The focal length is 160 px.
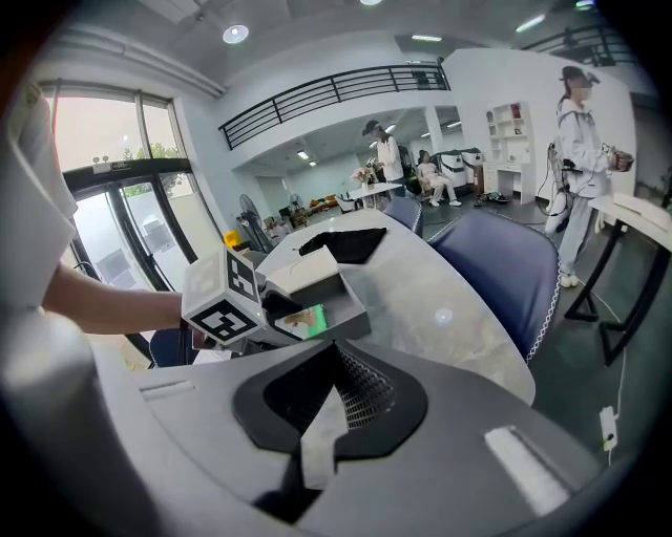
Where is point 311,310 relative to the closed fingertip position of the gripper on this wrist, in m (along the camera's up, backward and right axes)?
(-0.040, -0.193, -0.042)

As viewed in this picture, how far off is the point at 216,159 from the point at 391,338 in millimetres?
4474

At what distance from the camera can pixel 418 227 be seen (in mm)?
519

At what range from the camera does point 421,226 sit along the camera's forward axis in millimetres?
524

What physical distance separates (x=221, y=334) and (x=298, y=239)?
78.4 centimetres

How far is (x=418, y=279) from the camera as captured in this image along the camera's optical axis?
31.5cm

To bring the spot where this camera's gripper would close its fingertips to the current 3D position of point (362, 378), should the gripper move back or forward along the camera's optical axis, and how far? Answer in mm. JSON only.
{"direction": "back", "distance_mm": 35}

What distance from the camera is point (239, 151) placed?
3.076m

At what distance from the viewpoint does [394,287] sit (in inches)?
12.64

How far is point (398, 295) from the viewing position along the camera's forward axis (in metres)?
0.299

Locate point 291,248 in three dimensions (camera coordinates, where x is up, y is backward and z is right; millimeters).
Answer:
(80, -795, -233)

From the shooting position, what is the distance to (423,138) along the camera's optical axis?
12.279 feet

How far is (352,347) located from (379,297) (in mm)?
236

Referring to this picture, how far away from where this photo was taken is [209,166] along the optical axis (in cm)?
251.6

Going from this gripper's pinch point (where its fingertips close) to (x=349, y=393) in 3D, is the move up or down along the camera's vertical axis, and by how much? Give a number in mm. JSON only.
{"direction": "down", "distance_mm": 28}

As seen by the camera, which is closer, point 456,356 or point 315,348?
point 315,348

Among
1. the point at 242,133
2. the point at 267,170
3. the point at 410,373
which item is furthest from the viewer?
the point at 267,170

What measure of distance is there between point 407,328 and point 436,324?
0.045 meters

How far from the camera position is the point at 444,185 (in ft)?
8.657

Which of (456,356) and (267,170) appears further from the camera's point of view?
(267,170)

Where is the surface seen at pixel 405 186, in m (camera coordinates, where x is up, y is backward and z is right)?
(0.963, -1.767, 0.857)

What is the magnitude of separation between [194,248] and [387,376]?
3.589 m

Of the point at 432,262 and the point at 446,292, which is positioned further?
the point at 432,262

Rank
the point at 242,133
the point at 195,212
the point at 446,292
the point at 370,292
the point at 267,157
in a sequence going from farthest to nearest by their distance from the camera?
the point at 267,157 → the point at 242,133 → the point at 195,212 → the point at 370,292 → the point at 446,292

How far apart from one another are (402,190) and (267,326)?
1.953 m

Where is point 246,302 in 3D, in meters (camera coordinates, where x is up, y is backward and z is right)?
(-0.039, -0.145, -0.091)

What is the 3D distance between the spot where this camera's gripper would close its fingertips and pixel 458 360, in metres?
0.188
